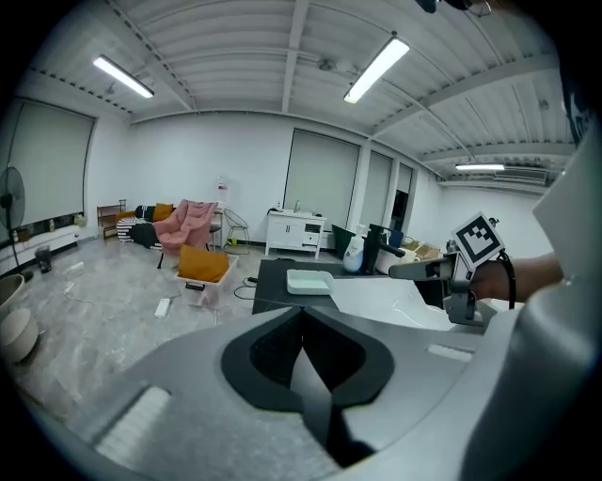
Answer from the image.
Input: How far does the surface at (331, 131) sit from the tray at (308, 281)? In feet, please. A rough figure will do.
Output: 11ft
